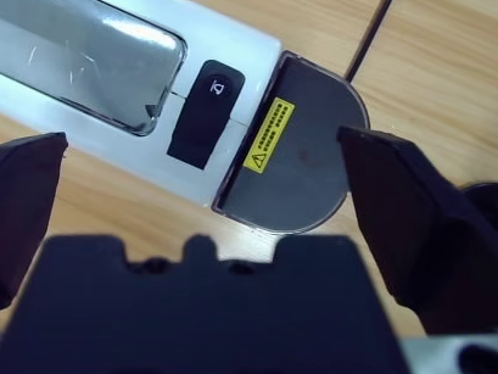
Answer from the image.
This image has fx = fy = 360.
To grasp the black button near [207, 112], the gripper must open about 21 millimetres.
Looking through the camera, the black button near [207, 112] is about 162 millimetres away.
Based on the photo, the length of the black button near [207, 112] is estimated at 48 millimetres.
